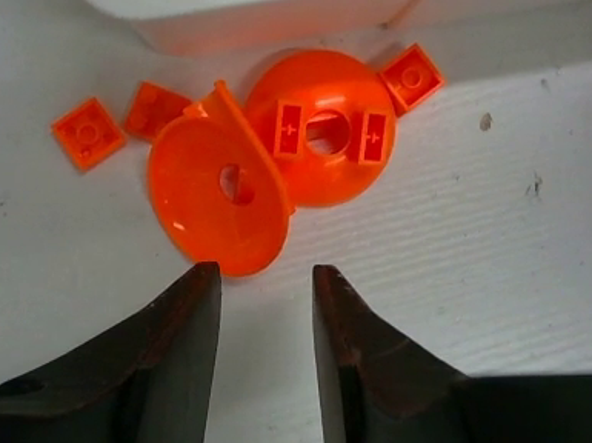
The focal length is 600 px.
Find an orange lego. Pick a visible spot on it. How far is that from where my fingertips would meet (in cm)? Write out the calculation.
Where the fingertips would meet: at (273, 277), depth ≈ 14.9 cm
Orange lego: at (86, 133), depth ≈ 17.7 cm
Ahead = object depth - fingertip depth = 17.7 - 14.9 = 2.8 cm
Right of the fingertips ≈ -5.6 cm
Down from the fingertips ≈ -3.9 cm
Straight-line distance = √(ahead² + right² + down²) = √(2.8² + (-5.6)² + (-3.9)²) = 7.4 cm
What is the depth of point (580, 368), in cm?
19.7
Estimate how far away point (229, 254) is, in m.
0.174
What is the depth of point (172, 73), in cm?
18.2
